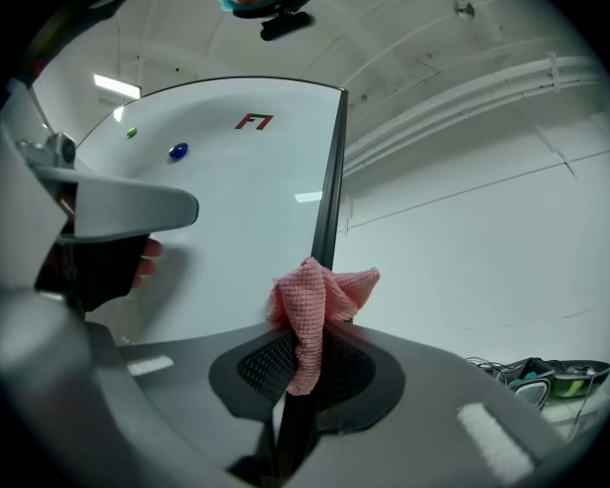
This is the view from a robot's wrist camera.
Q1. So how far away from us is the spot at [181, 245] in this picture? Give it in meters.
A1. 0.122 m.

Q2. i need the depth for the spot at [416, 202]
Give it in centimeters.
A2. 126.1 cm.

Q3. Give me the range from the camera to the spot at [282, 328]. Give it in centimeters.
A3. 7.9 cm.

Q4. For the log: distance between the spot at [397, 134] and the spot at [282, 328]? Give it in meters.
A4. 1.805 m.

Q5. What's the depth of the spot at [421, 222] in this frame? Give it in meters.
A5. 1.160 m.

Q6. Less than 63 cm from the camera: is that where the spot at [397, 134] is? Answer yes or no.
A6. No.

